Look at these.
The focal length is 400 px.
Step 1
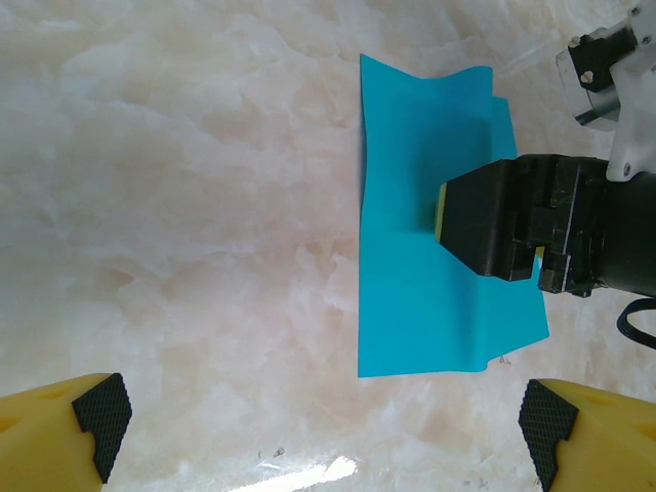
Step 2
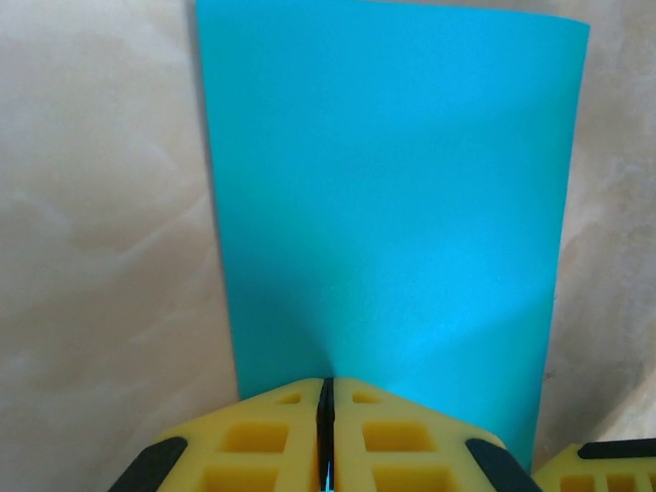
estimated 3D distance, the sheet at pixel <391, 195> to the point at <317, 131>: 2.3 centimeters
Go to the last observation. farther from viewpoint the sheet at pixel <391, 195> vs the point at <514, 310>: The point at <514, 310>
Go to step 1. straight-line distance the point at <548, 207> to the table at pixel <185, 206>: 16.6 centimeters
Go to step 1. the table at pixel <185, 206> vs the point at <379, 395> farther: The point at <379, 395>
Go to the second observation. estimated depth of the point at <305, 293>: 8.5 centimeters
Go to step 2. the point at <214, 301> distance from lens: 7.7 centimeters
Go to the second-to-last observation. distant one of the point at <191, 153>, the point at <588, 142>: The point at <588, 142>
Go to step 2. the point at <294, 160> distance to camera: 7.9 centimeters
